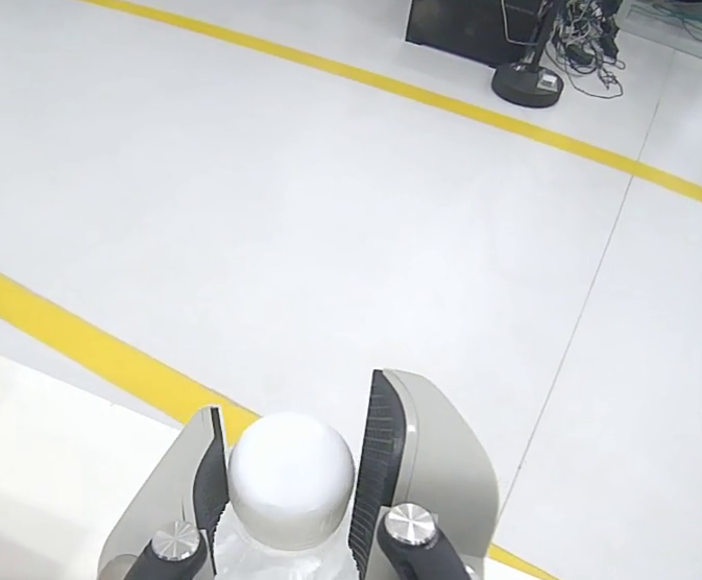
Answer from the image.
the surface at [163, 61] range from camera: 206.6 cm
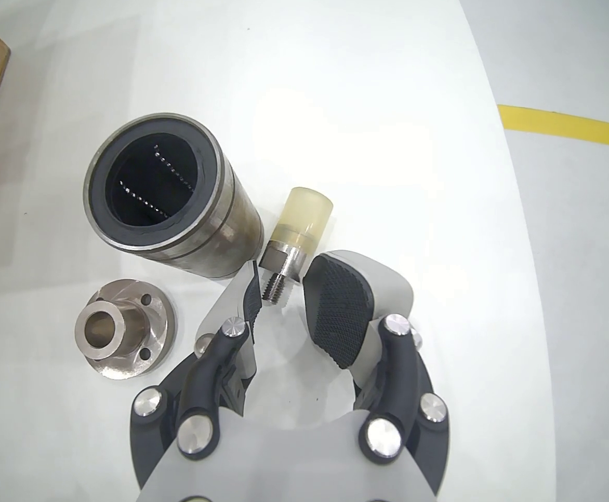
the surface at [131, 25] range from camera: 19.7 cm
